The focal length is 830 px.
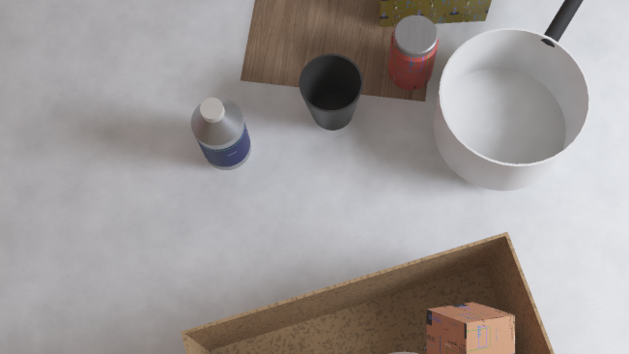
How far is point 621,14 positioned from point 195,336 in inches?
31.20

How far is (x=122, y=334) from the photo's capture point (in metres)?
1.135

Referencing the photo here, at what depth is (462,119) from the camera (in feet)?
3.964

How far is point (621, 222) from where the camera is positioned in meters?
1.154

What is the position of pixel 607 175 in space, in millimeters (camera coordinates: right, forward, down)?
(417, 1176, -2)

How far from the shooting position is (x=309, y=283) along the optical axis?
3.758 ft

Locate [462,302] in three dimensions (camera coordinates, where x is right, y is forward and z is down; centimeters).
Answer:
(20.1, 112.6, 17.0)

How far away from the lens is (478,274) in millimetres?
1137

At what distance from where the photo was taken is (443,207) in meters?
1.172

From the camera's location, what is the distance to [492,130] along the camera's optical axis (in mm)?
1201

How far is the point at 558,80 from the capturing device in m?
1.176
